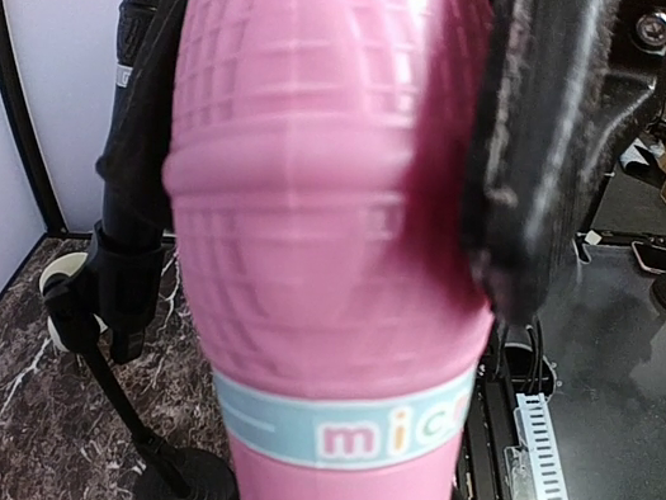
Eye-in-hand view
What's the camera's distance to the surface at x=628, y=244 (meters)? ~0.730 meters
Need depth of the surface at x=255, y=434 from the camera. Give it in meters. ~0.052 meters
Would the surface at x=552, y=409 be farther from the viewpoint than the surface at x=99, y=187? no
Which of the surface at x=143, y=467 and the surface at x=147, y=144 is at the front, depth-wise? the surface at x=147, y=144
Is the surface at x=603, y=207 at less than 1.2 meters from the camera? no
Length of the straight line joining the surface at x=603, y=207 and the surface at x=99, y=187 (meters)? ~2.590 meters
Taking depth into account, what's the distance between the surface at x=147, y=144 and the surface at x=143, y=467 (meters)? ~0.471 meters
